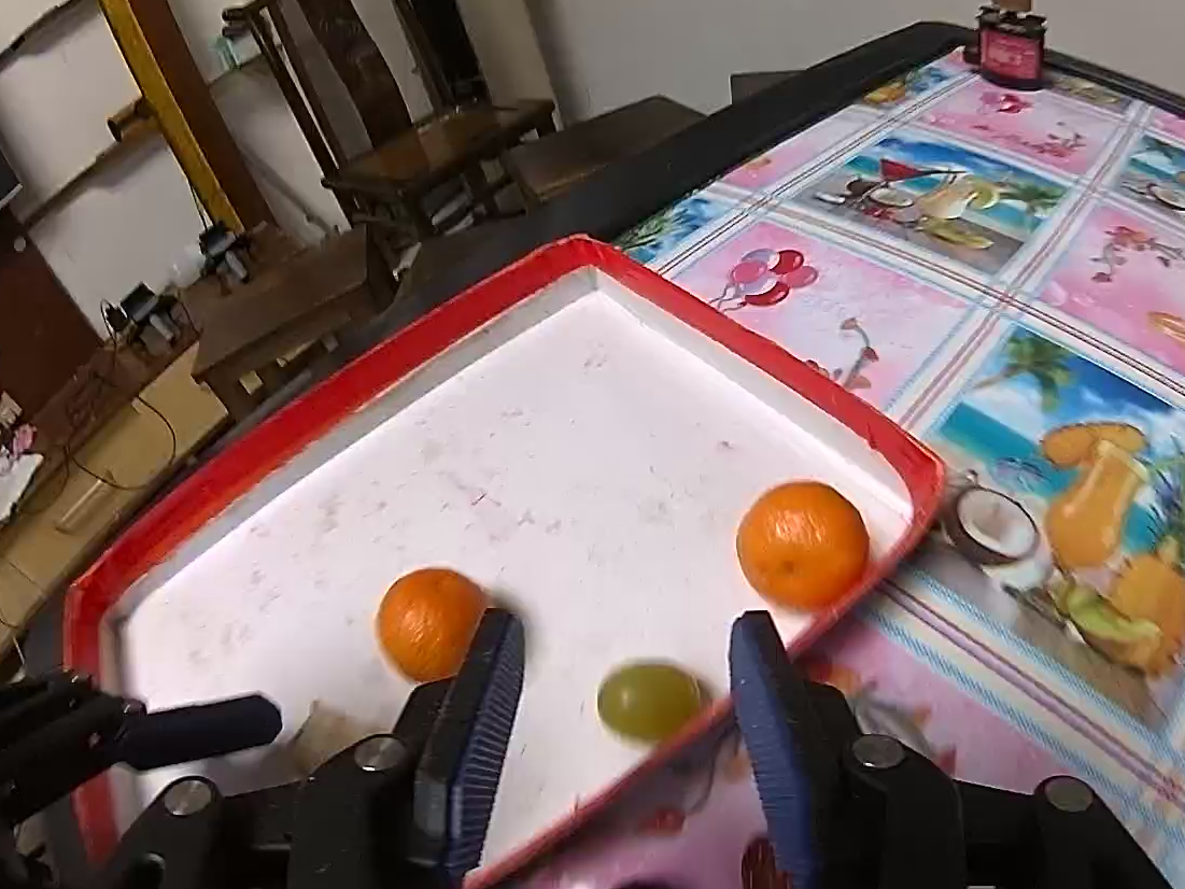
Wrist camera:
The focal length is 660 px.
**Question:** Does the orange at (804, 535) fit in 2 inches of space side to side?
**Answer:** yes

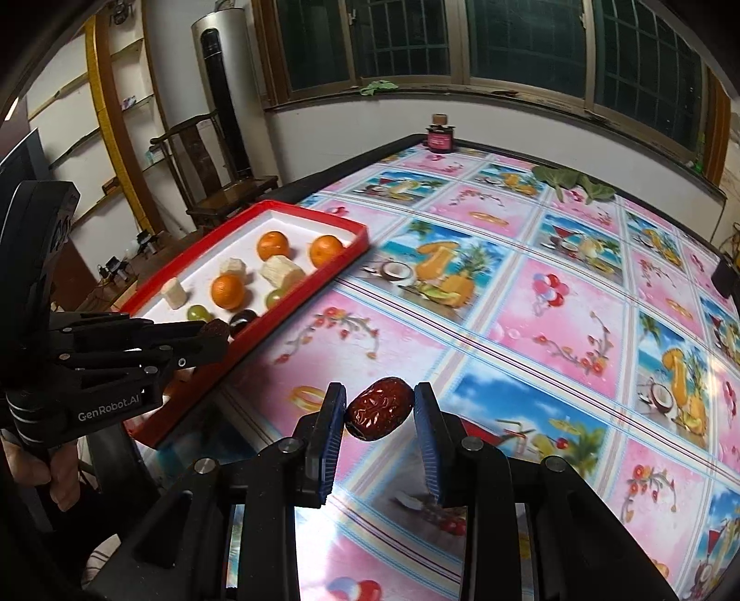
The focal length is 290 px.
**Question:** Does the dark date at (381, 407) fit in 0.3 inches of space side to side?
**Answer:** no

